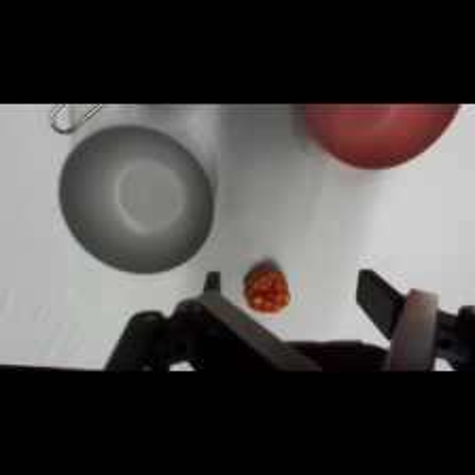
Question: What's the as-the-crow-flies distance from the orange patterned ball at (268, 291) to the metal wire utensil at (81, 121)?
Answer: 11.8 inches

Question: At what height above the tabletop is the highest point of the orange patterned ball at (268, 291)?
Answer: 2.3 inches

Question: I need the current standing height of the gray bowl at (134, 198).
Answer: 2.1 inches

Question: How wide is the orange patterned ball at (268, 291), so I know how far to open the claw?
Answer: 2.2 inches

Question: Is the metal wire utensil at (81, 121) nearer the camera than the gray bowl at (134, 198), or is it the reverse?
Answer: the metal wire utensil

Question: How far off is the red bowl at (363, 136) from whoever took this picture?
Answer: 13.3 inches

